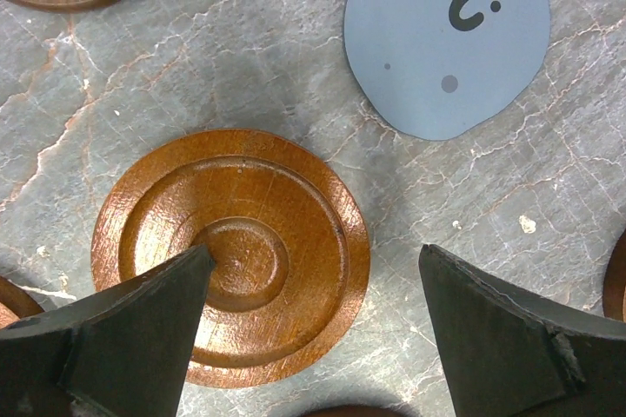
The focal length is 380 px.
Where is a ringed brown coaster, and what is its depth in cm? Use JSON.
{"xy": [230, 190], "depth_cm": 14.4}
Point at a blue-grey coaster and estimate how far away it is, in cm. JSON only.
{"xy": [445, 56], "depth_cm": 14.8}
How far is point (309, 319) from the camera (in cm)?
15.9
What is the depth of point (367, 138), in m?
0.154
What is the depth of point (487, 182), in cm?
16.3
